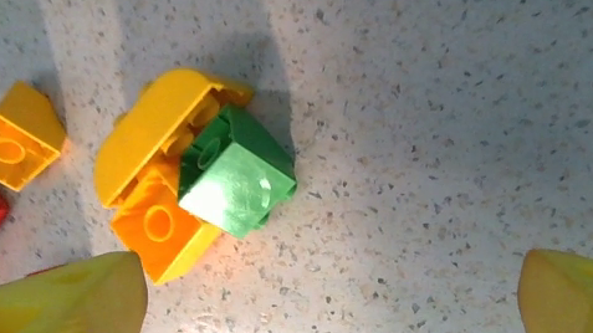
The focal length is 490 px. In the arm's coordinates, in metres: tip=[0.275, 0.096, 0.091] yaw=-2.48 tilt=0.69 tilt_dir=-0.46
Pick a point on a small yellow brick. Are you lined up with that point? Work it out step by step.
Small yellow brick: at (10, 142)
Going straight down, the gripper lands at: (409, 227)
Error right in the picture ≈ -0.171 m
Error up in the picture ≈ 0.033 m
Picture right, in the arm's axes = (cos(yaw), sin(yaw)) = (cos(-2.48), sin(-2.48)) = (-0.789, -0.614)
Picture up, in the arm's axes = (-sin(yaw), cos(yaw)) = (0.614, -0.789)
Move = error right × picture right + error up × picture up = -0.171 × (-0.789, -0.614) + 0.033 × (0.614, -0.789) = (0.155, 0.079) m
New position = tip + move = (0.275, 0.096) + (0.155, 0.079) = (0.430, 0.175) m
Length of the move = √(0.155² + 0.079²) = 0.174 m
Lined up (within 0.02 m)? 0.174 ≥ 0.02, so no
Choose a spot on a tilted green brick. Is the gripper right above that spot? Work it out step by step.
Tilted green brick: at (235, 170)
Going straight down, the gripper lands at: (409, 227)
Error right in the picture ≈ -0.054 m
Error up in the picture ≈ 0.020 m
Picture right, in the arm's axes = (cos(yaw), sin(yaw)) = (cos(-2.48), sin(-2.48)) = (-0.789, -0.614)
Picture up, in the arm's axes = (-sin(yaw), cos(yaw)) = (0.614, -0.789)
Move = error right × picture right + error up × picture up = -0.054 × (-0.789, -0.614) + 0.020 × (0.614, -0.789) = (0.055, 0.017) m
New position = tip + move = (0.275, 0.096) + (0.055, 0.017) = (0.330, 0.113) m
Length of the move = √(0.055² + 0.017²) = 0.058 m
Lined up (within 0.02 m)? 0.058 ≥ 0.02, so no
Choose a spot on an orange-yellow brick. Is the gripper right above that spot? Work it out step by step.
Orange-yellow brick: at (159, 230)
Going straight down, the gripper lands at: (409, 227)
Error right in the picture ≈ -0.089 m
Error up in the picture ≈ -0.002 m
Picture right, in the arm's axes = (cos(yaw), sin(yaw)) = (cos(-2.48), sin(-2.48)) = (-0.789, -0.614)
Picture up, in the arm's axes = (-sin(yaw), cos(yaw)) = (0.614, -0.789)
Move = error right × picture right + error up × picture up = -0.089 × (-0.789, -0.614) + (-0.002) × (0.614, -0.789) = (0.069, 0.056) m
New position = tip + move = (0.275, 0.096) + (0.069, 0.056) = (0.344, 0.152) m
Length of the move = √(0.069² + 0.056²) = 0.089 m
Lined up (within 0.02 m)? 0.089 ≥ 0.02, so no
